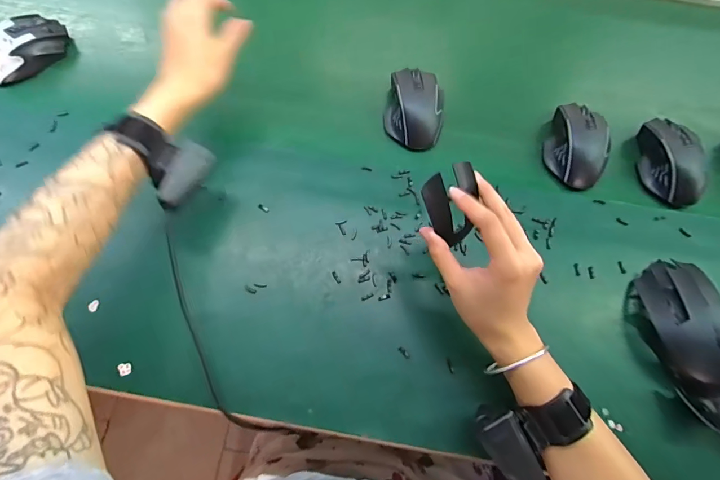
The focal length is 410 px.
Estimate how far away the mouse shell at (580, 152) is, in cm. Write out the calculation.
Opposite edges: (575, 103), (575, 190)
Physical size ≈ 10.9 cm
Apparent size = 190 − 103 = 87 px
Distance = focal length × physical size / apparent size = 410 × 10.9 / 87 = 51.4 cm
